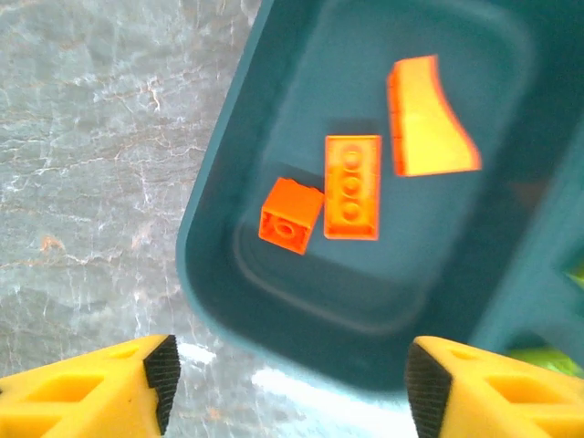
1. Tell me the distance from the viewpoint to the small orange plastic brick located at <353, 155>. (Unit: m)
0.223
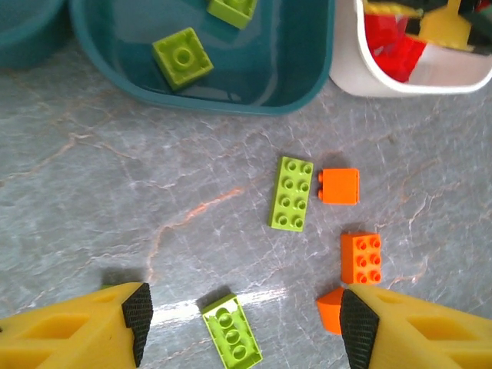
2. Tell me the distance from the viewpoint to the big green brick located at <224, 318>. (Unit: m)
0.251
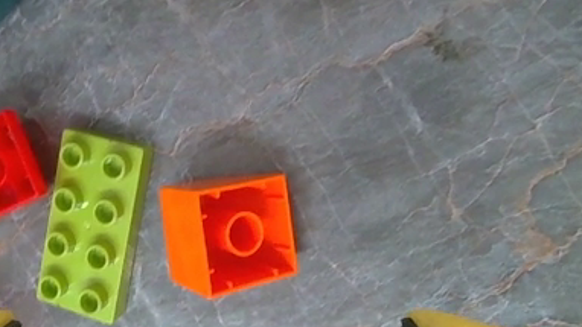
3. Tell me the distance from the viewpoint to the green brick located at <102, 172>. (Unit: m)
0.201
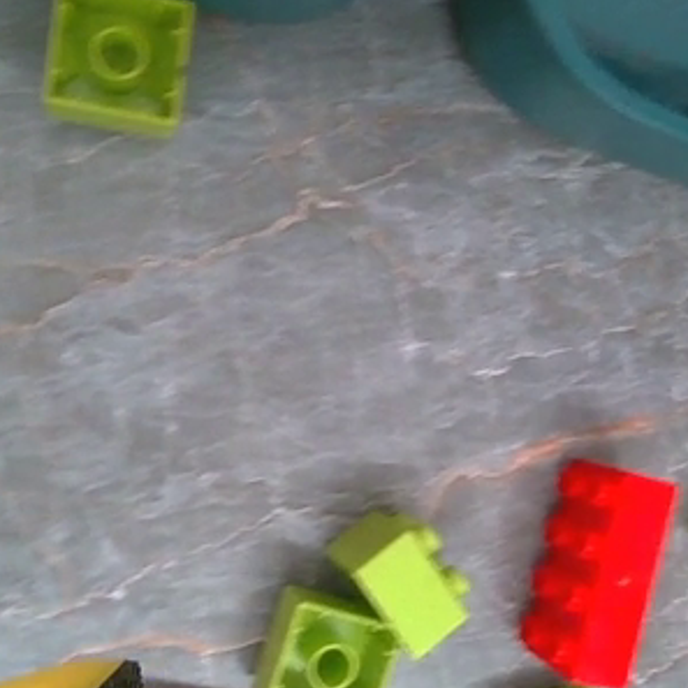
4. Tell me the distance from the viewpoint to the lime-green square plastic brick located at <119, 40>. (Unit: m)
0.227
